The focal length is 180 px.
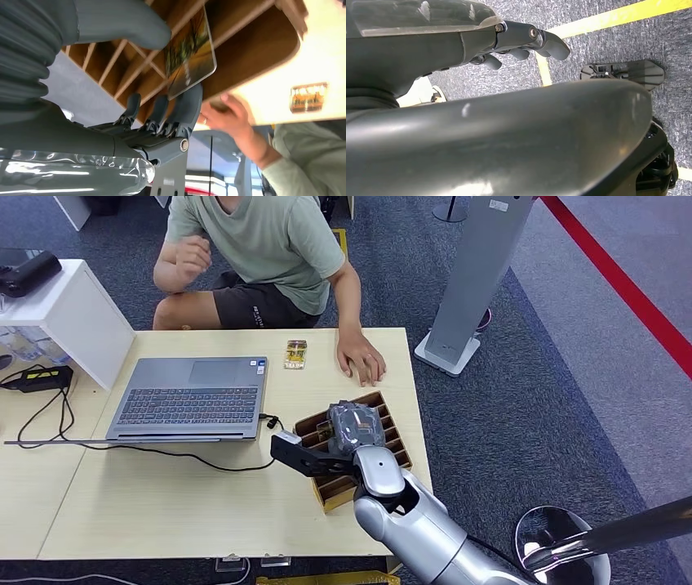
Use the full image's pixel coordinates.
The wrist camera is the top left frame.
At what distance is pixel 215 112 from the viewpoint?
40.3cm

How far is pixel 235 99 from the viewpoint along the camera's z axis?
40.6cm

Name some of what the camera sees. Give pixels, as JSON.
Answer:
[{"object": "card", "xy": [190, 52]}]
